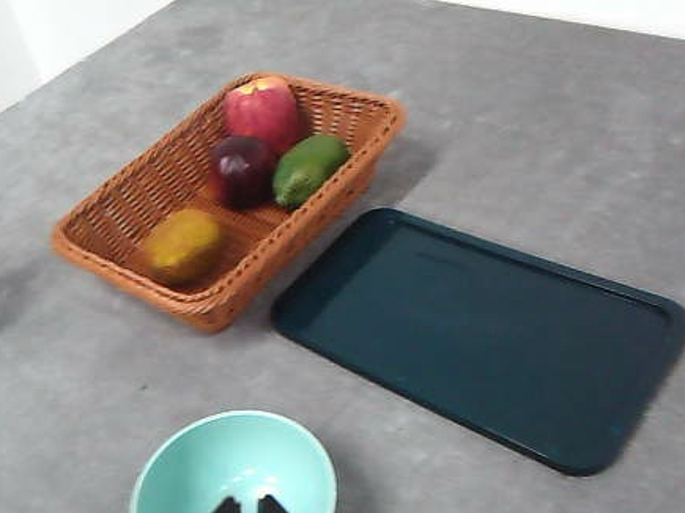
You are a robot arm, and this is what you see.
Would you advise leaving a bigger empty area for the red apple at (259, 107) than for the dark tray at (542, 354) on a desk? no
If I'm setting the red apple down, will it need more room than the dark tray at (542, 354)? no
